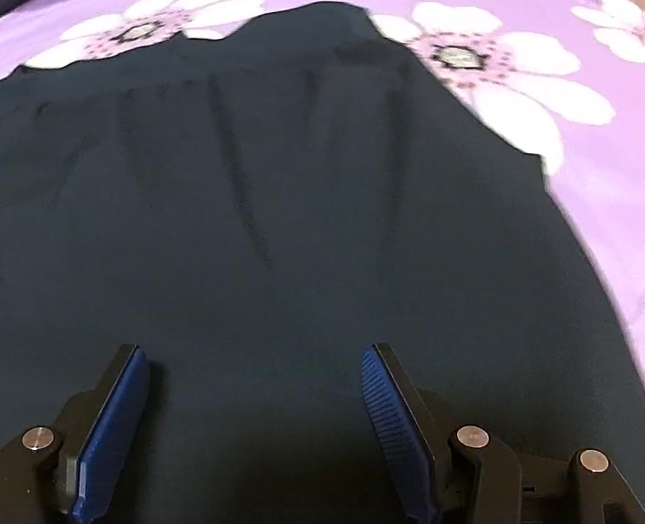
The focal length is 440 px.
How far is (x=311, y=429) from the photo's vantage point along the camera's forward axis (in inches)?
4.23

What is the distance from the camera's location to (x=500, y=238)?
13.7cm

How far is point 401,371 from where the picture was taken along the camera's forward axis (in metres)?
0.099

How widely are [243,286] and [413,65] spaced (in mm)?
157

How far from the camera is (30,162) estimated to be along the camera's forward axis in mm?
183

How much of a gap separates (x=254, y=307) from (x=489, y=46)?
0.977ft

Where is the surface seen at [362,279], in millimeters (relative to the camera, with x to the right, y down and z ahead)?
(12, 5, 131)

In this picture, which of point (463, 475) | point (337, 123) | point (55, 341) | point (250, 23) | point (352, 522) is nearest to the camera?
point (463, 475)

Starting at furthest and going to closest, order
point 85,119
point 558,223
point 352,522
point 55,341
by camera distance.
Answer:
point 85,119 → point 558,223 → point 55,341 → point 352,522

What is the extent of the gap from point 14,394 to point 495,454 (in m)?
0.130

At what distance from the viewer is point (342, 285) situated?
0.130 m

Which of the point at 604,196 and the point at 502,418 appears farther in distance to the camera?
the point at 604,196

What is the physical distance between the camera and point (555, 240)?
13.6 cm

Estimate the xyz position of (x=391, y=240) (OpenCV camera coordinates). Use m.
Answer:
(0.022, -0.007, 0.139)

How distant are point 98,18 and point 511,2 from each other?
0.455 meters

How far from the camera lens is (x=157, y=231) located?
0.470ft

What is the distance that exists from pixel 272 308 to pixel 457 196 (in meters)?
0.075

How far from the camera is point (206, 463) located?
10.0 centimetres

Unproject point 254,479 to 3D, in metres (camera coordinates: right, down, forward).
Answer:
(-0.015, 0.054, 0.098)

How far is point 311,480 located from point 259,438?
1.7 cm

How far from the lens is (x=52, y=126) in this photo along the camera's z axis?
204 mm

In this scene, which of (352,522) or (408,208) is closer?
(352,522)
